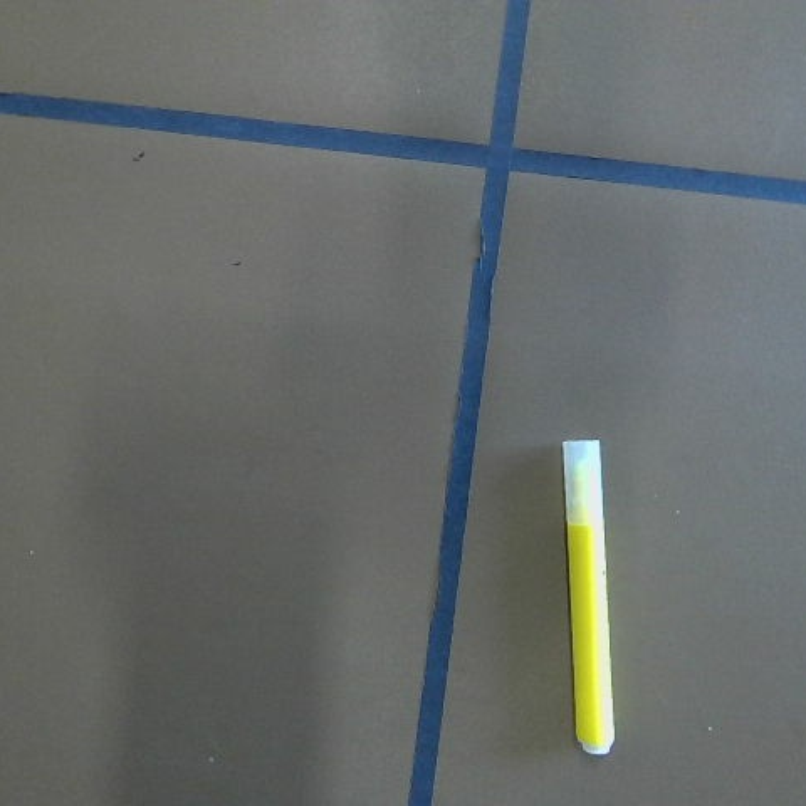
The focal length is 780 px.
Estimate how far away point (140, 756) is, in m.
0.343
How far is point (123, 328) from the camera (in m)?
0.346
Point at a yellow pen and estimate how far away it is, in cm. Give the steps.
Location: (585, 504)
Endpoints: (581, 440), (595, 754)
Apparent size = √((595 − 581)² + (754 − 440)²) = 314 px
Physical size ≈ 13.5 cm
Depth = focal length × physical size / apparent size = 780 × 13.5 / 314 = 33.5 cm
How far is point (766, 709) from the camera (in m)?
0.338
